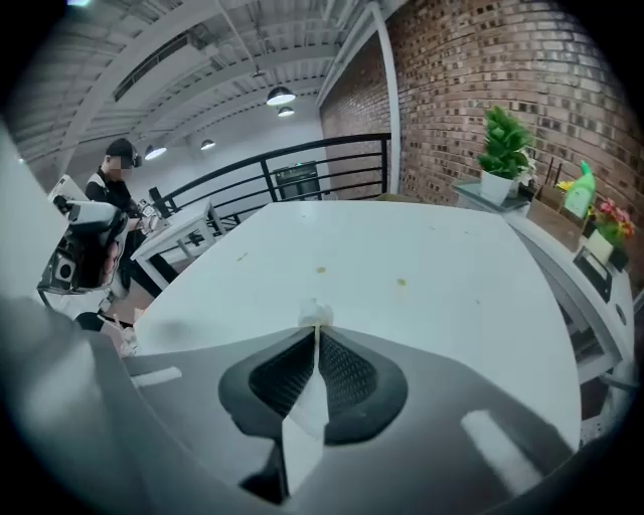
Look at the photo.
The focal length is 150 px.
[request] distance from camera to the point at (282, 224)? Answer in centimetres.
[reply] 40.2 centimetres
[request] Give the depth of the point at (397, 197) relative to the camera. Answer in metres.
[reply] 1.498 metres
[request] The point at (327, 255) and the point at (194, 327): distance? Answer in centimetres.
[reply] 25.9 centimetres
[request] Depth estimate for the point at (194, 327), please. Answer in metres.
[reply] 0.188 metres
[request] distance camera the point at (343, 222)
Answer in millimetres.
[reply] 350 millimetres
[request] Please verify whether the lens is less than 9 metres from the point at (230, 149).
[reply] Yes
